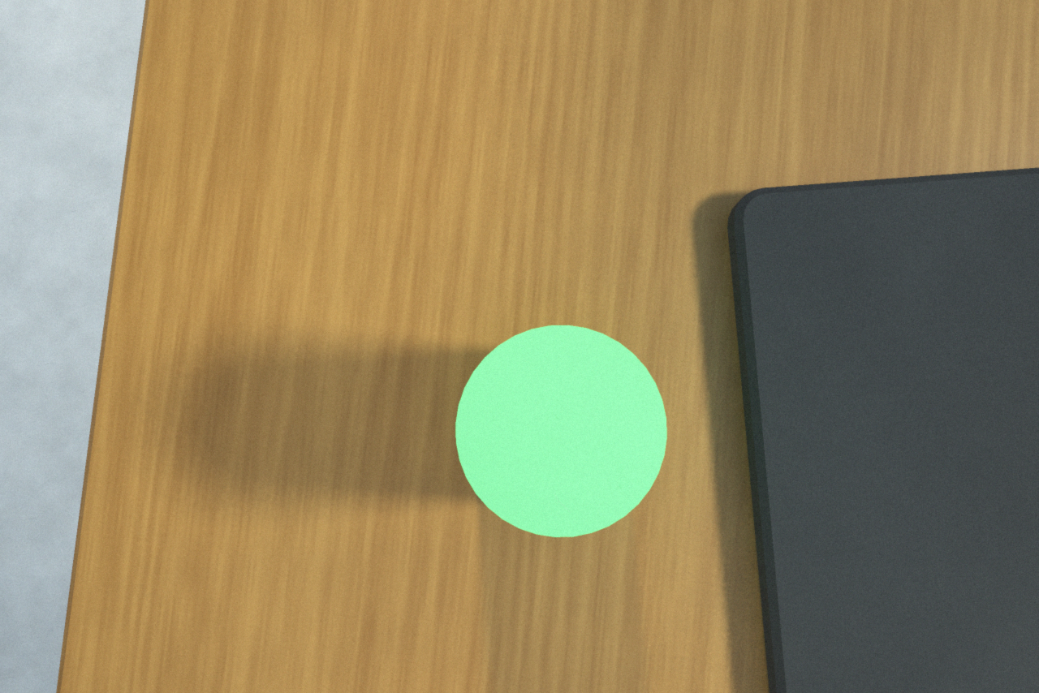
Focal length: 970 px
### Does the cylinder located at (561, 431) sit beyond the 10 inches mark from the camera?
nope

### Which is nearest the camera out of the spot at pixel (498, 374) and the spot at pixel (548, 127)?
The spot at pixel (498, 374) is closer to the camera.

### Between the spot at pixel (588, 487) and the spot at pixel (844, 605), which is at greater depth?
The spot at pixel (844, 605), it's more distant.

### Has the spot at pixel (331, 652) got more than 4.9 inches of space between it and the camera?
yep

